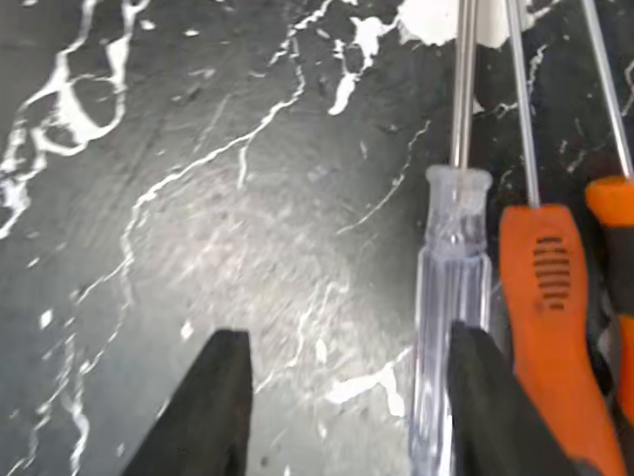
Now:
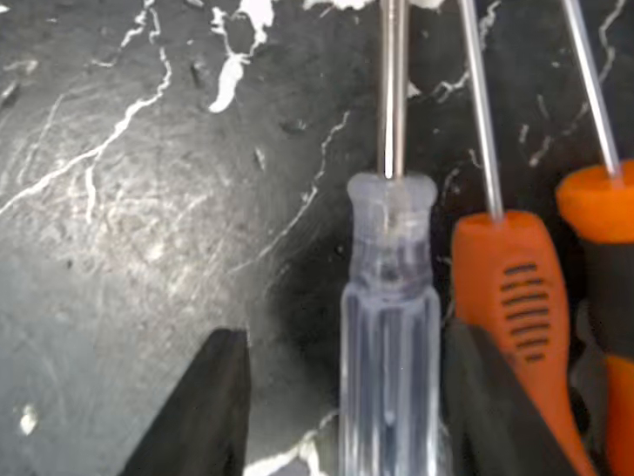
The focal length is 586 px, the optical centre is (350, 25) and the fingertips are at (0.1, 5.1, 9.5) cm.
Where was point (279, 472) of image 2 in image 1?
[365, 392]
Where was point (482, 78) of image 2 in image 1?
[527, 101]
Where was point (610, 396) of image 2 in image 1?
[624, 344]
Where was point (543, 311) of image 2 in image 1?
[565, 273]
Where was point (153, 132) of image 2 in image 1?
[288, 126]
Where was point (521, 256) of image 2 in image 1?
[550, 231]
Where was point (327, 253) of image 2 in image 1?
[411, 224]
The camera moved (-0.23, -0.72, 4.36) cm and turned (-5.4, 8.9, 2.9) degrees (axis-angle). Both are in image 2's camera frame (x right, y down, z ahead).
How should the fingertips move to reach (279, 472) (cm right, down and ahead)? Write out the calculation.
Same point in image 1: (365, 392)
Lens distortion: small
Without the rotation = (365, 392) rotated by (5.4, -8.9, -2.9) degrees = (292, 322)
Shift in y = 322 - 472 = -150 px
Pixels from centre = 322 - 25 = 297 px
Depth = (focal length * move down - pixels from centre * move ahead) / shift = (586 * (-0.72) - 297 * 4.36) / (-150) = (-421.92 - 1294.92) / (-150) = -1716.84 / (-150) = 11.4 cm
Right of the camera: about -1.4 cm
Down from the camera: about 8.1 cm
Offset = (right, down, depth) - fingertips = (-1.4, 8.1, 11.4) - (0.1, 5.1, 9.5) = (-1.5, 3.0, 1.9) cm
Between the fingers? no
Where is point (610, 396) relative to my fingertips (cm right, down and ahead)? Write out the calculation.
Same point in image 1: (624, 344)
Lens distortion: small
Without the rotation = (624, 344) rotated by (5.4, -8.9, -2.9) degrees = (523, 250)
Shift in y = 250 - 396 = -146 px
Pixels from centre = 250 - 25 = 225 px
Depth = (focal length * move down - pixels from centre * move ahead) / shift = (586 * (-0.72) - 225 * 4.36) / (-146) = (-421.92 - 981) / (-146) = -1402.92 / (-146) = 9.6 cm
Right of the camera: about 4.3 cm
Down from the camera: about 5.7 cm
Offset = (right, down, depth) - fingertips = (4.3, 5.7, 9.6) - (0.1, 5.1, 9.5) = (4.2, 0.6, 0.1) cm
Between the fingers? maybe
